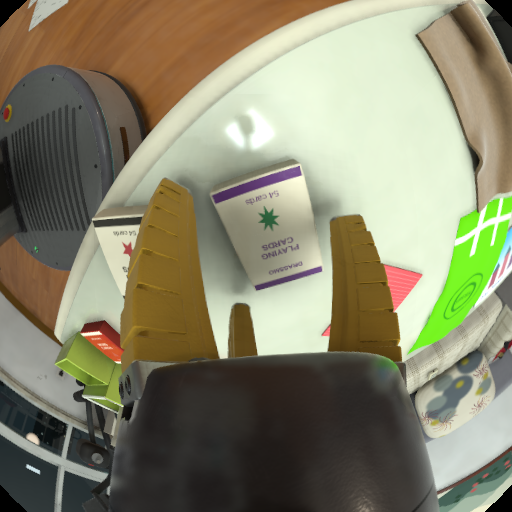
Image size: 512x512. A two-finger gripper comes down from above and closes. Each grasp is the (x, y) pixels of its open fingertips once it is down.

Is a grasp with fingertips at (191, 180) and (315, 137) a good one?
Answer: No

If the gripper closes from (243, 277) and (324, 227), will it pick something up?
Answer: Yes

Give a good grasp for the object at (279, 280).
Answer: [[222, 243], [323, 210]]

